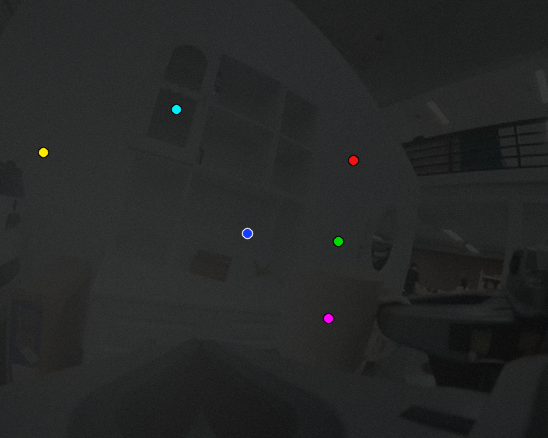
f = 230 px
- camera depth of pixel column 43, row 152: 30.3 inches
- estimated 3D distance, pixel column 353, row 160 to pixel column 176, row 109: 60.4 inches
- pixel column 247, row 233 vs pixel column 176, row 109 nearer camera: pixel column 176, row 109
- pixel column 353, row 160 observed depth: 77.8 inches
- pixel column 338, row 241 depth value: 74.2 inches
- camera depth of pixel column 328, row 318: 6.8 inches
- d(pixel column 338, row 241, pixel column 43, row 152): 82.6 inches
